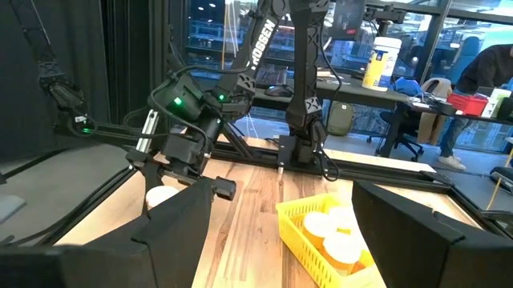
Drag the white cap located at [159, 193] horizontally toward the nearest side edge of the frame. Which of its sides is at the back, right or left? right
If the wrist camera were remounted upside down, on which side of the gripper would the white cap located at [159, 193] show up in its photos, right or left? right
